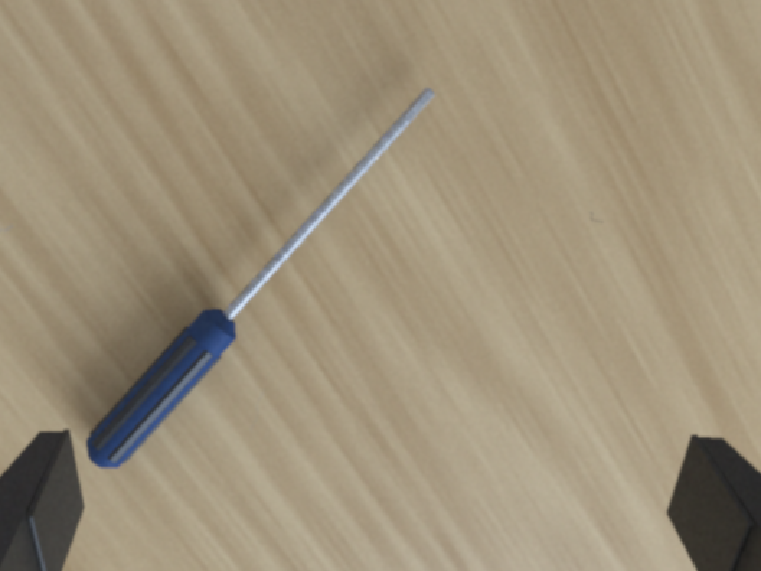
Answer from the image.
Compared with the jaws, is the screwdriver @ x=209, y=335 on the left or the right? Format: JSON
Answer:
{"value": "left"}
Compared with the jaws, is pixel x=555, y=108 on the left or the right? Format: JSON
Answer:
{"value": "right"}
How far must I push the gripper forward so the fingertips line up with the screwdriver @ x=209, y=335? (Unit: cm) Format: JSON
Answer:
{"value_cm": 8.5}
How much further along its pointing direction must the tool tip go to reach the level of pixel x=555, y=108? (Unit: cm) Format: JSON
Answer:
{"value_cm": 12.7}
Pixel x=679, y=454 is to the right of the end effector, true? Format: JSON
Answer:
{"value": true}
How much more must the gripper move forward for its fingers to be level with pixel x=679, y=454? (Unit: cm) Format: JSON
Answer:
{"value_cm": 10.1}
